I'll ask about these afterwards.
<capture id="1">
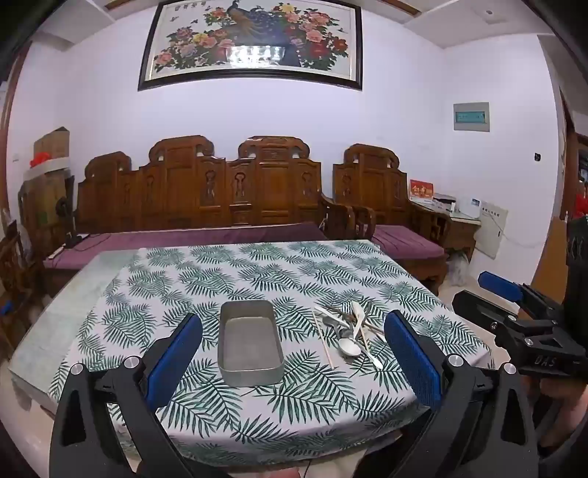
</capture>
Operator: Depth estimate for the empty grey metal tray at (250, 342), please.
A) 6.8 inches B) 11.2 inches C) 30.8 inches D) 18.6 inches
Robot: D
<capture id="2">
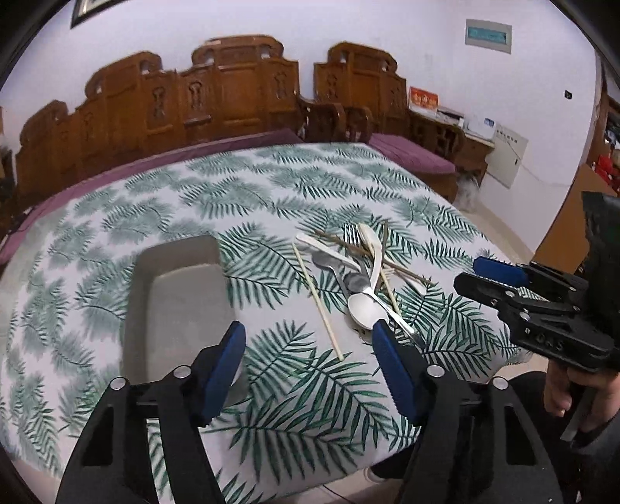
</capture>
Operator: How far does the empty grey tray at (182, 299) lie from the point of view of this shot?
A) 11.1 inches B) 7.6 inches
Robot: A
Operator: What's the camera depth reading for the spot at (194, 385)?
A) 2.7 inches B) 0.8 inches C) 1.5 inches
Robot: A
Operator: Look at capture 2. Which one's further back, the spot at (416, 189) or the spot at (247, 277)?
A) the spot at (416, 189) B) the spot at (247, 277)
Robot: A
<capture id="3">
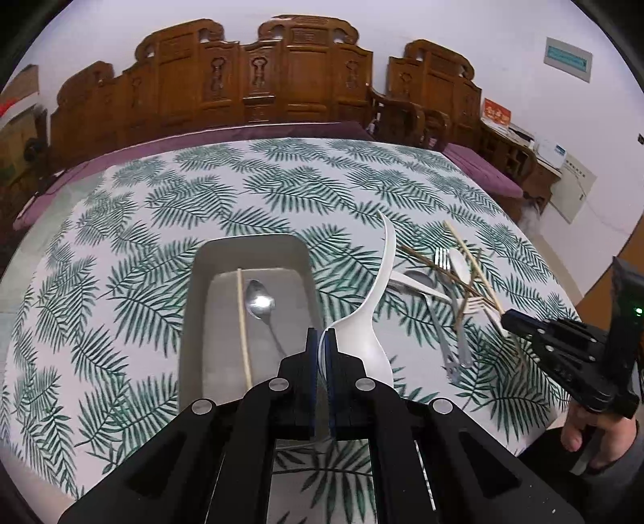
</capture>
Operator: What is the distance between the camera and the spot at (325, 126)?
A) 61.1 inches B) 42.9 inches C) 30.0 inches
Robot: B
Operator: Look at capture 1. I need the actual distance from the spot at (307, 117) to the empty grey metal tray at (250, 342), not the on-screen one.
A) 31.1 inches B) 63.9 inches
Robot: B
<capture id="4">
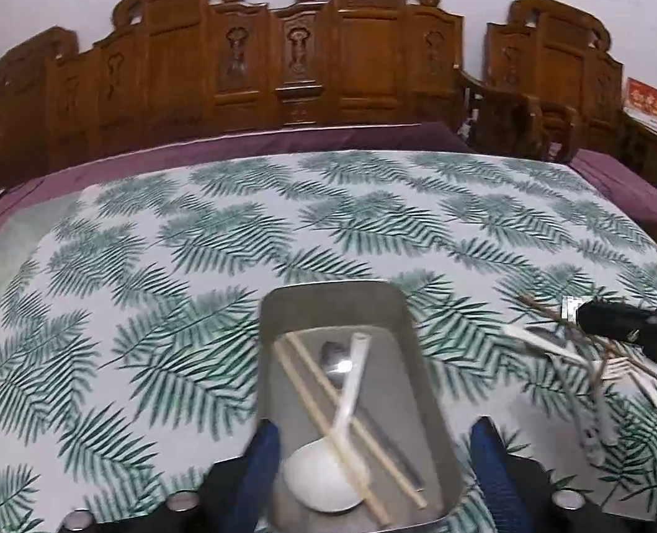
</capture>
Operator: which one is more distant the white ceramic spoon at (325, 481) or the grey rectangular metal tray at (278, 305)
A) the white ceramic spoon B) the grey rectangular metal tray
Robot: B
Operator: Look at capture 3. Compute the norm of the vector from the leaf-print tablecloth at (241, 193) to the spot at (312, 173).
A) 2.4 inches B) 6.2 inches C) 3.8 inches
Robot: B
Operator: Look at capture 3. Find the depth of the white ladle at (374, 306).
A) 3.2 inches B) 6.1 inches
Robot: B
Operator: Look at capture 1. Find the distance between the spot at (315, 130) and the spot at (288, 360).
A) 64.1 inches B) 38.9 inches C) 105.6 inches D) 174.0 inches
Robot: A
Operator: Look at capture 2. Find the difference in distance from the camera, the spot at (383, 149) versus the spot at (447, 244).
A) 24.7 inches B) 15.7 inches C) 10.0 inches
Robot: A
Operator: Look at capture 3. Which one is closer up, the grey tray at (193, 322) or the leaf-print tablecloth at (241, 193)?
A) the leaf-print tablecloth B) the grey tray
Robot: B
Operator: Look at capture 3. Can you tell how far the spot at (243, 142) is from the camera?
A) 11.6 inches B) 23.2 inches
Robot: B
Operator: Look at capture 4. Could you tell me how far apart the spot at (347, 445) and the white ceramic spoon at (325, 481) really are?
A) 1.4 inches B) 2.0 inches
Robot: A
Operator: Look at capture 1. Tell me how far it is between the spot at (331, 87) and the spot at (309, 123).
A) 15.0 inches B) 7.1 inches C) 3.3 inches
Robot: A
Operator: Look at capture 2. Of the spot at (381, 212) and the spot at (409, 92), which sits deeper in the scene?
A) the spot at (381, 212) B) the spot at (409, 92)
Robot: B
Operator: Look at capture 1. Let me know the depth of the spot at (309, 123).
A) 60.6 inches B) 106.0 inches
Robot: A
